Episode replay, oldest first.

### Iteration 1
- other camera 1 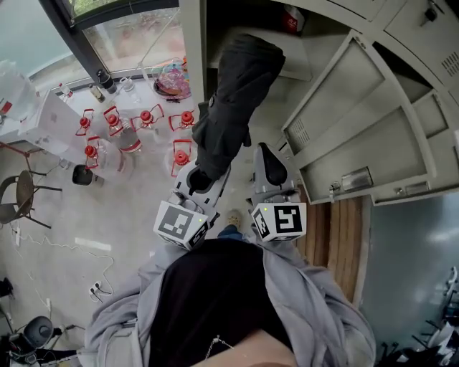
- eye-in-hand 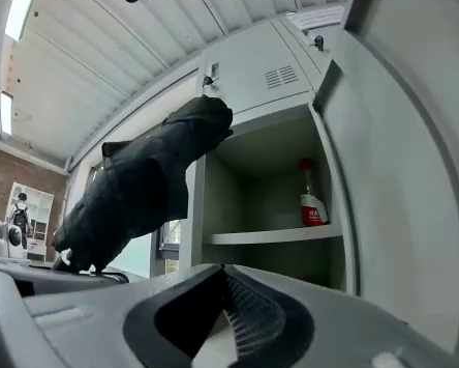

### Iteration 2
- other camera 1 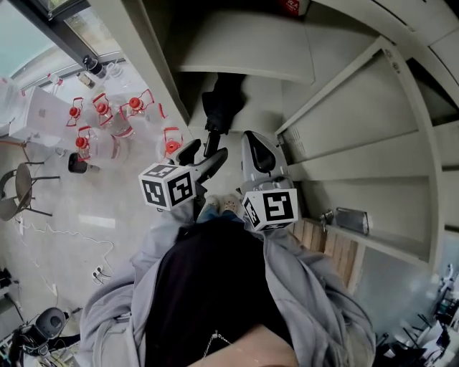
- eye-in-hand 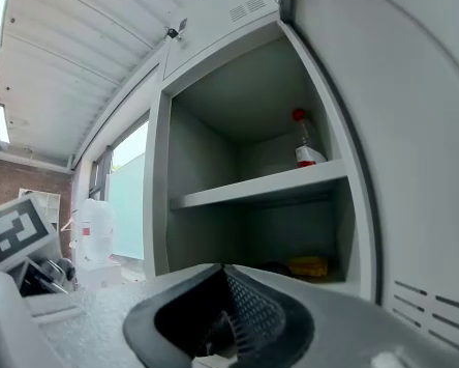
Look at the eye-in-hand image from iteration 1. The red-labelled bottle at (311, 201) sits 41.7 cm from the camera.
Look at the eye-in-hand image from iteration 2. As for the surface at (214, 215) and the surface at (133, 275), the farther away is the surface at (133, 275).
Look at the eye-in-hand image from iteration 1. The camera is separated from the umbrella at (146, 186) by 10.9 cm.
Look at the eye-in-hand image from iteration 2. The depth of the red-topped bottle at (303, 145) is 37.6 cm.
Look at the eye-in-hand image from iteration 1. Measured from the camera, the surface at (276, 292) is 6.4 cm away.
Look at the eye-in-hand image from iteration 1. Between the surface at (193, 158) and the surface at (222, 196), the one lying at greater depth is the surface at (222, 196).
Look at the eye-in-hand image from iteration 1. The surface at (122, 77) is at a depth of 147.7 cm.
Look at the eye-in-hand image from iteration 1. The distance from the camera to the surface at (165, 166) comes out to 12.0 cm.
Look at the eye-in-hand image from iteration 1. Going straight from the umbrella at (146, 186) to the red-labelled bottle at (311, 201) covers 43.1 cm.
